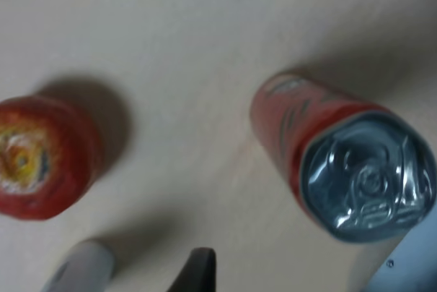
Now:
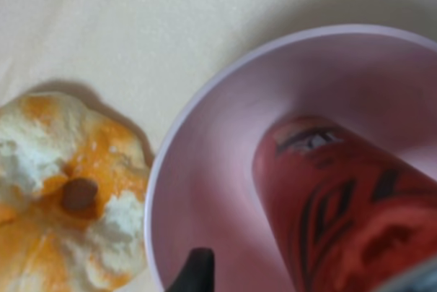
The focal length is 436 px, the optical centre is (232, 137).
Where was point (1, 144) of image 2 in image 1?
out of view
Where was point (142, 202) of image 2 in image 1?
out of view
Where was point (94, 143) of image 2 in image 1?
out of view
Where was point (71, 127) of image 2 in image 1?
out of view
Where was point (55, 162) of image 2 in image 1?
out of view
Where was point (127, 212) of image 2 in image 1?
out of view
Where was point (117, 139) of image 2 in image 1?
out of view
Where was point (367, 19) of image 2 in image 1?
out of view
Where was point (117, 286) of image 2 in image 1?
out of view
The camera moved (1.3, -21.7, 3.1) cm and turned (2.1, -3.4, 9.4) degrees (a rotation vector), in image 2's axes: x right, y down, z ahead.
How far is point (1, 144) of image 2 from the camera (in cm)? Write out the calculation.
Same point in image 1: out of view, so can't triangulate
Depth by eye ≈ 19.9 cm
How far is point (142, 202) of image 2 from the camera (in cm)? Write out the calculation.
Same point in image 1: out of view, so can't triangulate
Depth by eye ≈ 21.8 cm
